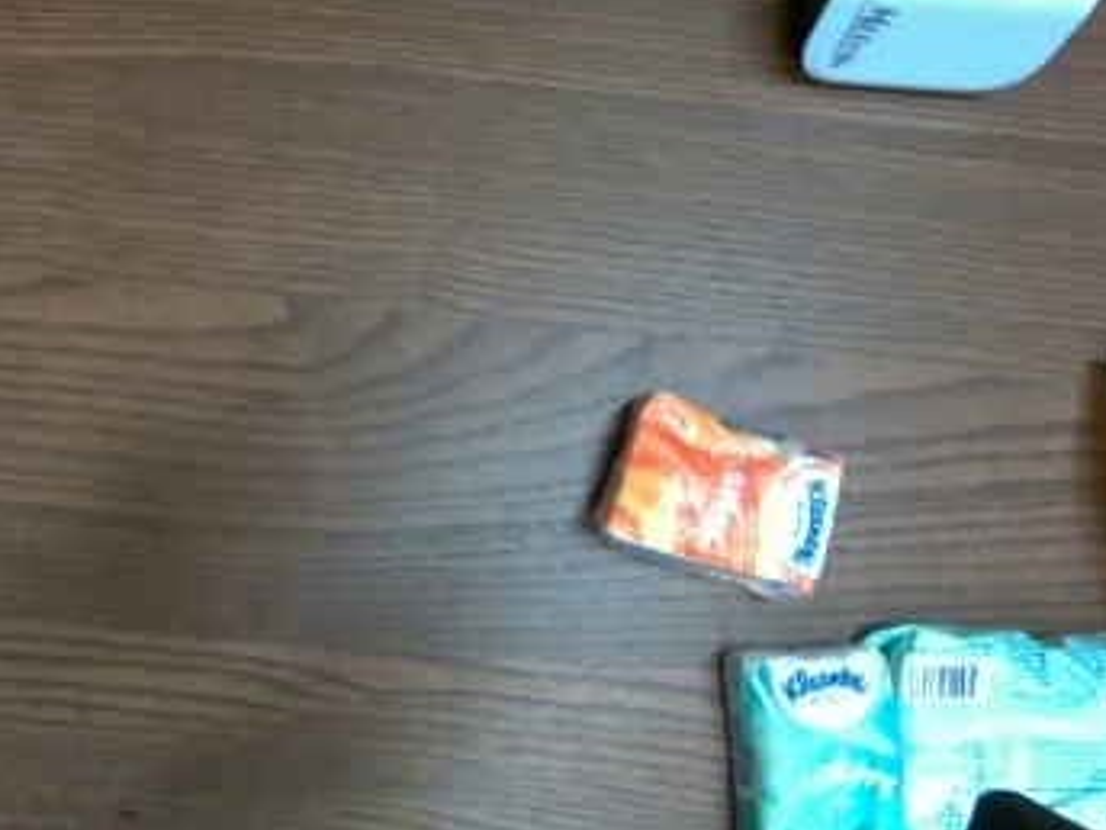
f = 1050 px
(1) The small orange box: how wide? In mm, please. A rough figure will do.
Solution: 49 mm
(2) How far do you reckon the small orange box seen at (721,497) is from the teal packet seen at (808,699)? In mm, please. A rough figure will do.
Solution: 73 mm
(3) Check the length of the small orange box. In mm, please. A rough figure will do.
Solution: 75 mm
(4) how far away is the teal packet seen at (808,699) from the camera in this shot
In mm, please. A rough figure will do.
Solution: 346 mm
